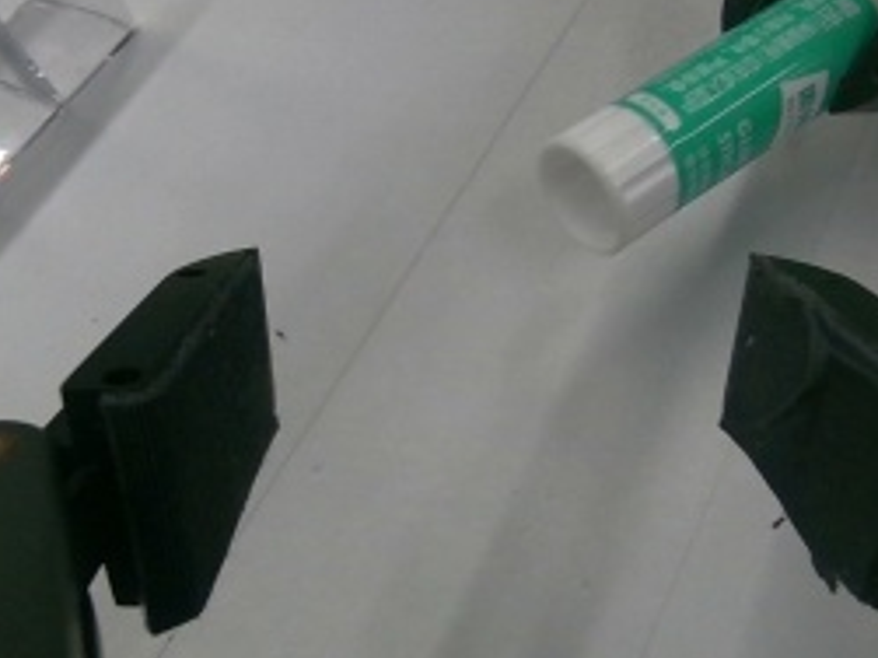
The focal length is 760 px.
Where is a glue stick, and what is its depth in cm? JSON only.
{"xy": [627, 166], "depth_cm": 13.4}
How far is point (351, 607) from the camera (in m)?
0.17
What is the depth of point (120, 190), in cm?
23.3
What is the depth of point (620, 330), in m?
0.18
